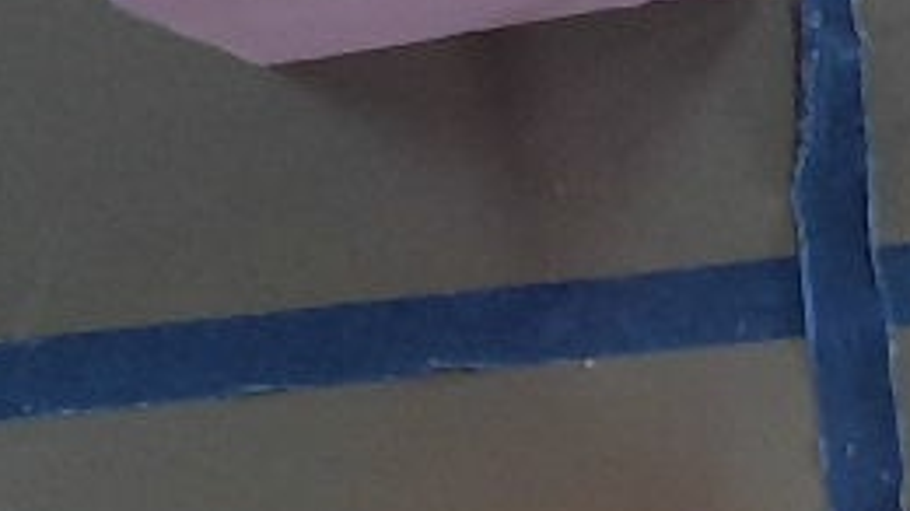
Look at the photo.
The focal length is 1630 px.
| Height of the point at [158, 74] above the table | 0 cm. |
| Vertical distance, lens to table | 19 cm. |
